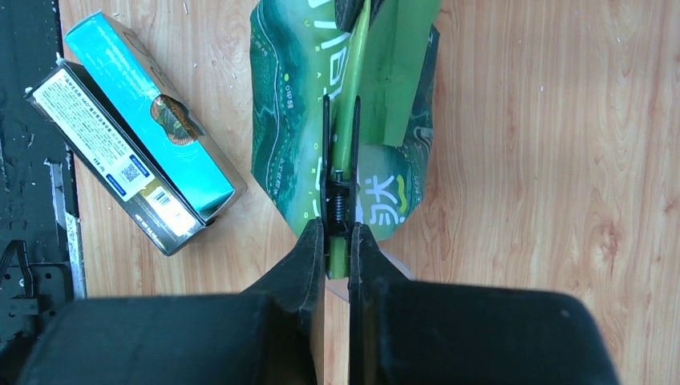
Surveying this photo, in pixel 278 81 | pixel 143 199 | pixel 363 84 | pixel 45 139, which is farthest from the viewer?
pixel 45 139

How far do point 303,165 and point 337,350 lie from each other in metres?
0.25

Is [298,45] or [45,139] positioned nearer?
[298,45]

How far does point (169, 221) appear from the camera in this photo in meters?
0.31

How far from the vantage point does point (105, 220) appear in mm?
351

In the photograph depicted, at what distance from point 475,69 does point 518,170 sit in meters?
0.11

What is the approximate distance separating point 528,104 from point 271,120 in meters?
0.26

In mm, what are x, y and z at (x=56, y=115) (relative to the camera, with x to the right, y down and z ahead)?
(-244, -65, 297)

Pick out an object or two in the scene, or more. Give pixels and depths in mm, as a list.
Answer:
- black spring clip [326,144]: 151 mm

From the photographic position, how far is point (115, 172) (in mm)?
305

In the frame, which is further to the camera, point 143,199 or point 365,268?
point 143,199

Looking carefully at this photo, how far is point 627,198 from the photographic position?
35.7 centimetres

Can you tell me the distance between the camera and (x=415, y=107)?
10.09 inches

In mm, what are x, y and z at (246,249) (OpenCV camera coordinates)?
(-93, 61, 358)

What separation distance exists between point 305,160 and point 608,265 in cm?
35.9

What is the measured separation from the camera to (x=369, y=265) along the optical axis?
0.315ft

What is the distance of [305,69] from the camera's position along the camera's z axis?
19.6 centimetres

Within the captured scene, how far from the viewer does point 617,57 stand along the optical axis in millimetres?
340
